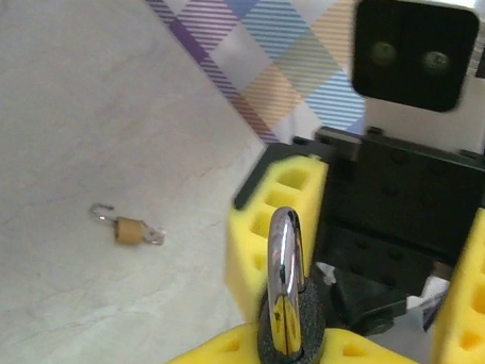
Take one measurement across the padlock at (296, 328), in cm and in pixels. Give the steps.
True size ≈ 1.3 cm
Opposite edges: (258, 328), (324, 328)
Apparent size = 324 - 258 = 66 px
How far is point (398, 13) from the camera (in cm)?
13.3
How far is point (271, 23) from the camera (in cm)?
71.4
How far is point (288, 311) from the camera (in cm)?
7.3
